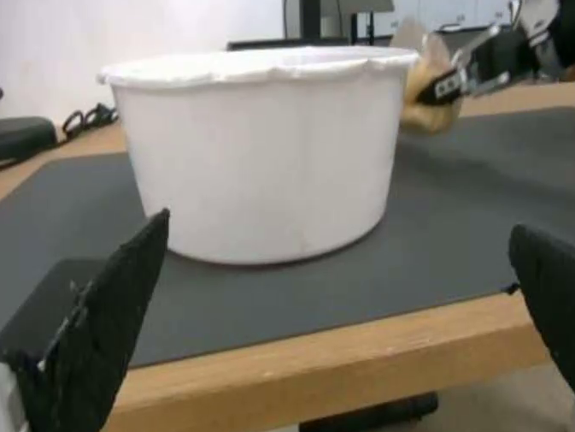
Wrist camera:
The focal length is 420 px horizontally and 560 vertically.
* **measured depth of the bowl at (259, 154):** 241 millimetres
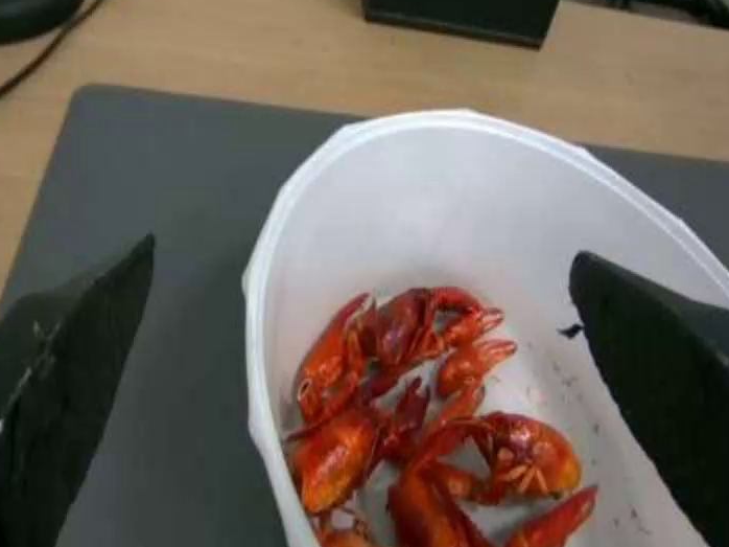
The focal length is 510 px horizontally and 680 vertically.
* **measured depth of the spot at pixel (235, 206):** 336 millimetres
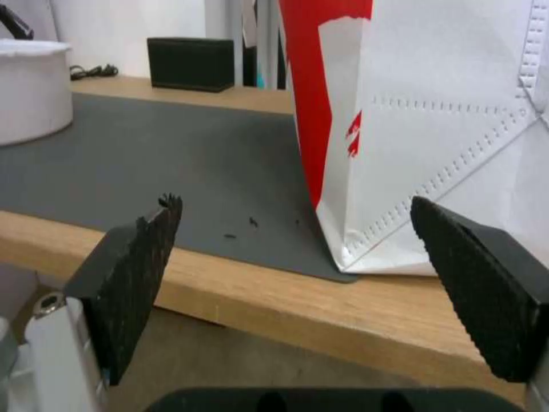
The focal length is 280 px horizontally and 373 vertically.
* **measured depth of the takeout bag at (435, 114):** 186 millimetres
